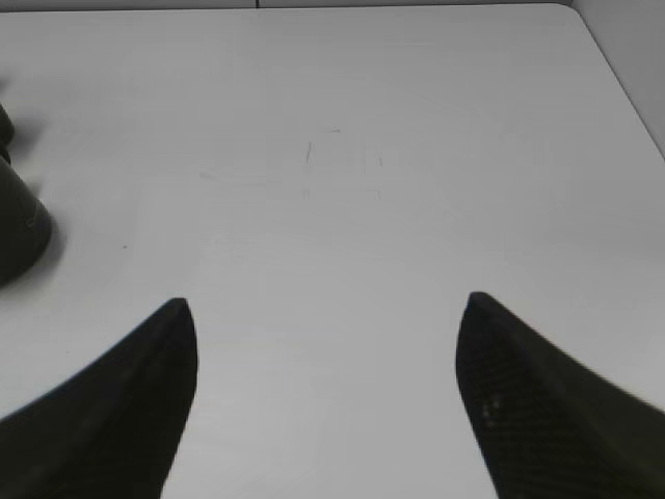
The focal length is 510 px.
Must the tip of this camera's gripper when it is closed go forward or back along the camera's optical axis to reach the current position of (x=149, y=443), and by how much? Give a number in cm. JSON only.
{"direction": "back", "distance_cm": 2.9}

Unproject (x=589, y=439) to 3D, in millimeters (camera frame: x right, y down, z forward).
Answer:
(34, 28, 68)

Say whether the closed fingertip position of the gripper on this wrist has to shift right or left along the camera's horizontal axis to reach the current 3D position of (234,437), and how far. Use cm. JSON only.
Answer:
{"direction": "left", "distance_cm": 6.0}

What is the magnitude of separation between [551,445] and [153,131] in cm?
47.6

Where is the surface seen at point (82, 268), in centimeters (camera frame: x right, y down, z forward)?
(-19.3, 2.9, 39.2)

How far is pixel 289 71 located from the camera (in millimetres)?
547

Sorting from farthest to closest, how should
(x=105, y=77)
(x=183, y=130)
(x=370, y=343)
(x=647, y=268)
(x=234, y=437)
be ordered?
(x=105, y=77) → (x=183, y=130) → (x=647, y=268) → (x=370, y=343) → (x=234, y=437)

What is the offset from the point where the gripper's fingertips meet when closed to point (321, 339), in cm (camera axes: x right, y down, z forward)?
(-0.8, 5.0, 23.3)

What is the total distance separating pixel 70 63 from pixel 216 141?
8.54 inches

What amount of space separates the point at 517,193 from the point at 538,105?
124 mm

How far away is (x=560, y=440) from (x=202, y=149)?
0.440 m

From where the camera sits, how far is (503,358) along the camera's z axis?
9.6 centimetres

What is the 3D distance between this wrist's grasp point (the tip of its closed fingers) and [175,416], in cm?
3.7

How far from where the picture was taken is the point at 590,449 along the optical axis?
0.068 meters

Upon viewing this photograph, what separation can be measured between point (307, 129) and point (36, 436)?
438 mm

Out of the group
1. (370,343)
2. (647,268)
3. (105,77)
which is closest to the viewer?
(370,343)

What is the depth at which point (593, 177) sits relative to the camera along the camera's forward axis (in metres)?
0.443

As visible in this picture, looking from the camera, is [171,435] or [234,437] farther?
[234,437]

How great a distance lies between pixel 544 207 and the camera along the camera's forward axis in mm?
424

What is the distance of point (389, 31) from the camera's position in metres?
0.591

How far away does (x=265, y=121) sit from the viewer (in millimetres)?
497

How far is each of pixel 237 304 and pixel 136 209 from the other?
0.131 m

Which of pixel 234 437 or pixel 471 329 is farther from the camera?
pixel 234 437

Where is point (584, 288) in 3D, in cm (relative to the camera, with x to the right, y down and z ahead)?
(18.3, 4.2, 37.6)

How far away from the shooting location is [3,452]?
6.4 cm

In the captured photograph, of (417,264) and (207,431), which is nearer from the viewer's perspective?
(207,431)

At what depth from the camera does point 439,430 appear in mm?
315
